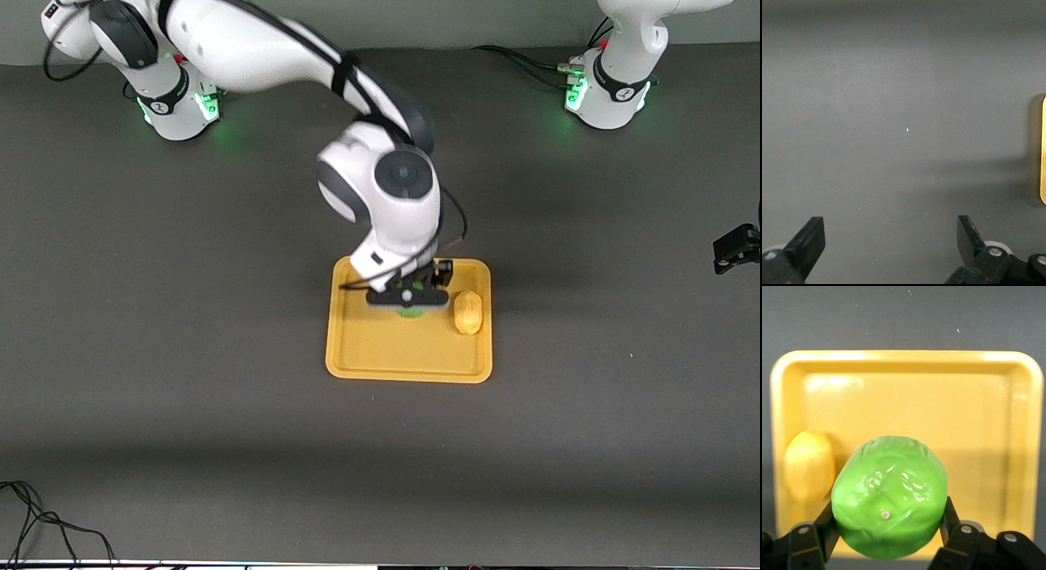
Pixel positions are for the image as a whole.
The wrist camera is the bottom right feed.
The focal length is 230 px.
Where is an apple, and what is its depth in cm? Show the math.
Position in the image: (889, 495)
Opposite edges: (858, 551), (923, 444)
Span in the image = √((923 - 858)² + (551 - 444)²) = 125 px
Physical span ≈ 7.5 cm
Depth = focal length · physical span / span in the image = 230 · 7.5 / 125 = 13.8 cm
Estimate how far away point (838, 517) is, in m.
0.131
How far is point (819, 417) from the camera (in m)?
0.305
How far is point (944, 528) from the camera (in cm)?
12.9
